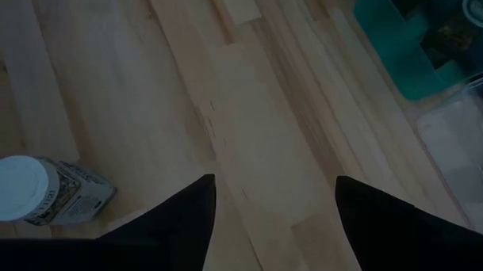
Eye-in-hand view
**Question:** How far must you still advance to be level with the white-topped jar at (x=53, y=193)?
**Answer:** about 2.5 inches

**Question:** In the approach direction, what's the distance between the fingertips and the lid at (x=27, y=177)?
**Answer:** about 2.4 inches

**Question:** by how far is the white-topped jar at (x=53, y=193) above or below the gripper axis in the wrist cam image
**Answer:** down: 1.8 inches

**Question:** The white-topped jar at (x=53, y=193), left or right of the fingertips, and how much?
**Answer:** left: 6.1 inches

